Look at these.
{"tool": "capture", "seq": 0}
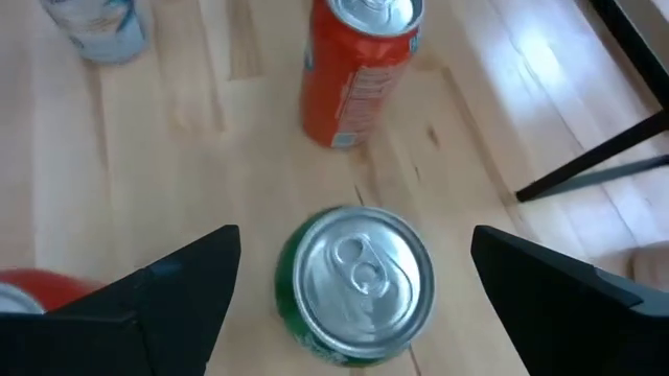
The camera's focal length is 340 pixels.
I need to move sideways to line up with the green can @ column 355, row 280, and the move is 0.2 cm to the left.
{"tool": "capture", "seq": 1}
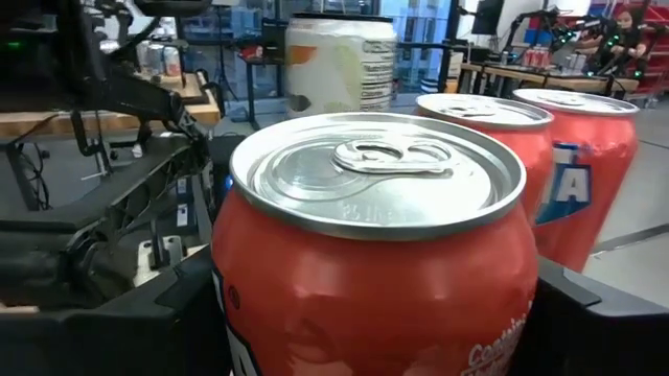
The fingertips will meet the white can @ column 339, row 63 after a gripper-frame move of 0.7 cm to the left, 5.3 cm up and 7.5 cm forward.
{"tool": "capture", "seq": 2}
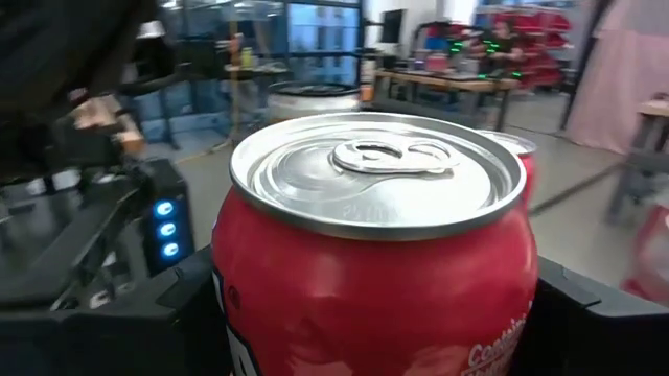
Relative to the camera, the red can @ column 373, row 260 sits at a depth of 5.7 cm.
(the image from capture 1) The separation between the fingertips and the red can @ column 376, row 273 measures 5.2 cm.
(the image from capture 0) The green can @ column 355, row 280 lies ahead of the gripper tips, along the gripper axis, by 0.7 cm.
